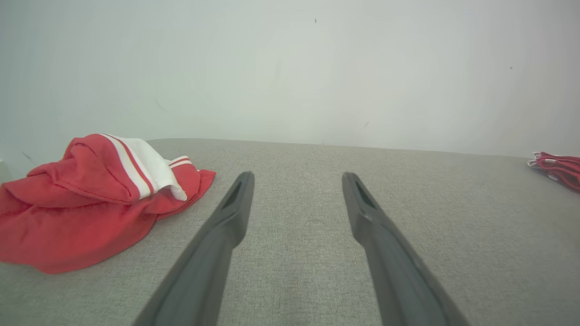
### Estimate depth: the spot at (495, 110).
About 629 millimeters.

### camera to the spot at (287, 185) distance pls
About 314 millimeters.

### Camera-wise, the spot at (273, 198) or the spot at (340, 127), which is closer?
The spot at (273, 198).

